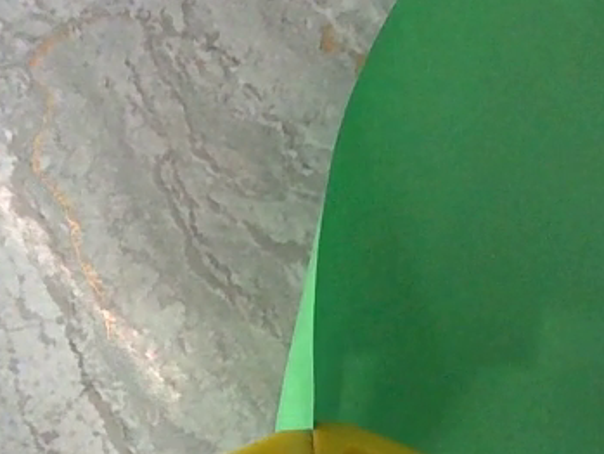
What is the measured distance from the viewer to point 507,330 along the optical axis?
0.374 feet

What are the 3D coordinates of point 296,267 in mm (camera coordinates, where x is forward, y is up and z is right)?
(120, -7, -1)

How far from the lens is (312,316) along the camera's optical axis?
12.0 centimetres

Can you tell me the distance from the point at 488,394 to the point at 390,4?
6.8 cm

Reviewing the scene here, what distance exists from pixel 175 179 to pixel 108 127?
15mm

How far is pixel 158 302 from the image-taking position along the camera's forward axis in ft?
0.402

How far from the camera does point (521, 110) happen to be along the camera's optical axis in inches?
4.36

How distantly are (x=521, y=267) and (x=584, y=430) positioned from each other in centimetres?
3.1

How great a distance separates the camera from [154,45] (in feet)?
0.383

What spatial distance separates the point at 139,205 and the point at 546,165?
0.230 ft

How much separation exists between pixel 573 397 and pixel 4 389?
4.02 inches

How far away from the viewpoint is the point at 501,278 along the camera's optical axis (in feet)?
0.372

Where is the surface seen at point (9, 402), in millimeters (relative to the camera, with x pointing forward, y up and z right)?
(126, -33, -54)

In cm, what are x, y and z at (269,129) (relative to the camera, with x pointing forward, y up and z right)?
(11.8, 1.7, -0.6)

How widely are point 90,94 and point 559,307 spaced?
89 mm

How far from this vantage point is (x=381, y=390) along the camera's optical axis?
117 millimetres

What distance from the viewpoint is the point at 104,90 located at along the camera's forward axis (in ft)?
0.387

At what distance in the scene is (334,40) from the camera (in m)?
0.115
